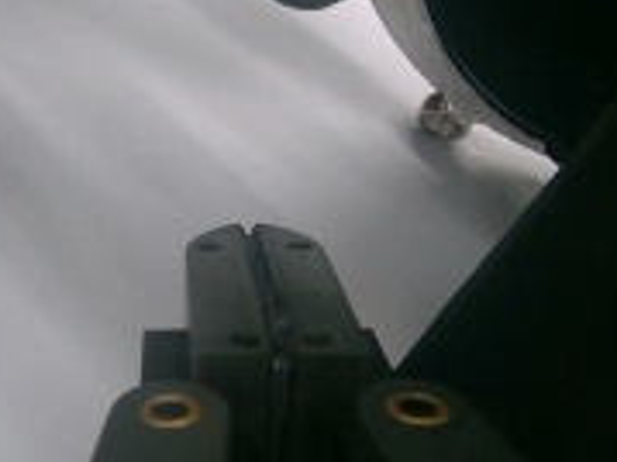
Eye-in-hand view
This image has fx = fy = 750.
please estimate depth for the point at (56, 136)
15.9 cm.
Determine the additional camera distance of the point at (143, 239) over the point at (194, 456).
8.8 cm.
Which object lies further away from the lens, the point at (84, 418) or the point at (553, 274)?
The point at (84, 418).
